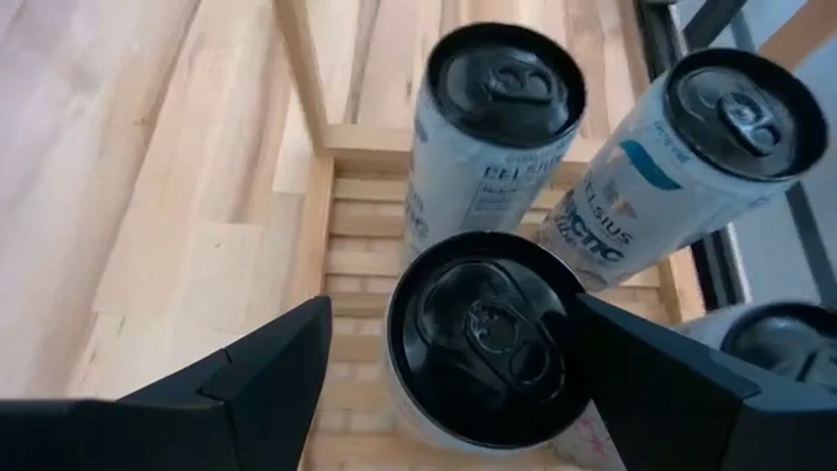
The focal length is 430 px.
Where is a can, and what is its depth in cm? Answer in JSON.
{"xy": [484, 381], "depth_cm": 10.6}
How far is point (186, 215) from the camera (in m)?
0.285
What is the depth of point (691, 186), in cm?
14.3
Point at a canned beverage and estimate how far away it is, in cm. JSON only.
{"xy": [719, 139], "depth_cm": 13.9}
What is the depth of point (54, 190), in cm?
28.6
